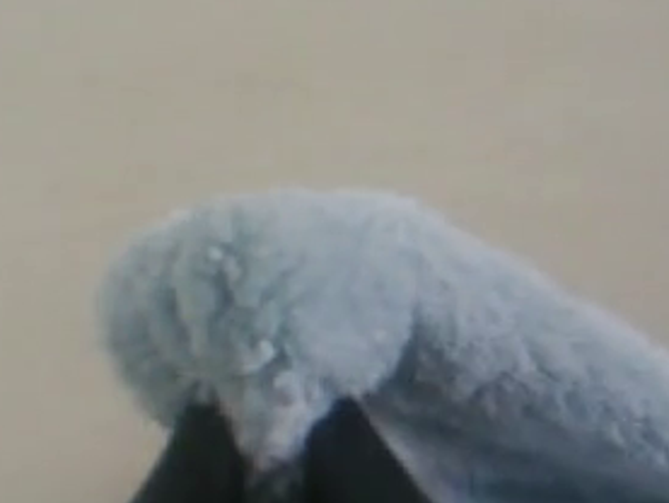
Prompt: Estimate depth: the spot at (x=363, y=71). Answer in cm.
Response: 43.6 cm

Prompt: Based on this photo, what's the distance between the spot at (x=148, y=192) and the spot at (x=435, y=68) (cm)?
Response: 11.3 cm

Prompt: So how far is the spot at (x=165, y=131) from the spot at (x=68, y=233) (cm)?
Response: 5.3 cm

